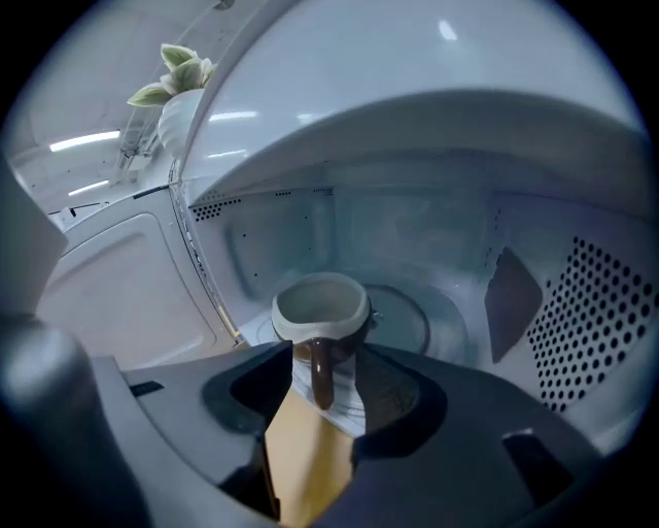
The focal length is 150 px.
Query: Roughly how far is the surface at <286, 188> from the surface at <219, 330> in the actual scene in centimeters? Answer in JSON.
Result: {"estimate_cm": 23.1}
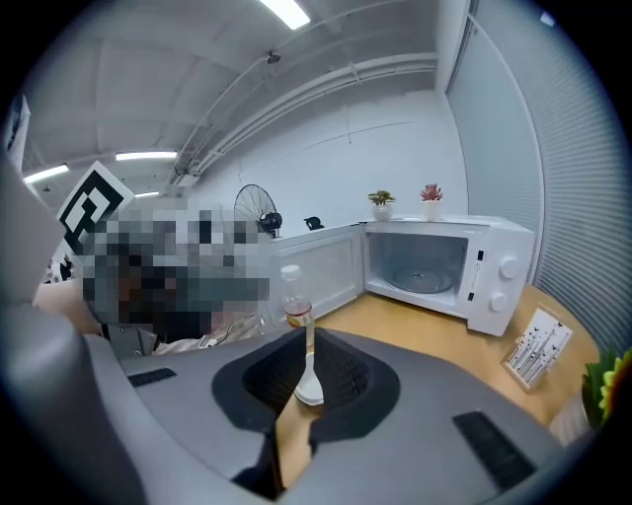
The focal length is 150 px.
Query: Roughly how far is the surface at <214, 133> from the surface at <301, 209> in the actual scene in centimeters? Answer in JSON.
Result: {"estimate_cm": 278.6}
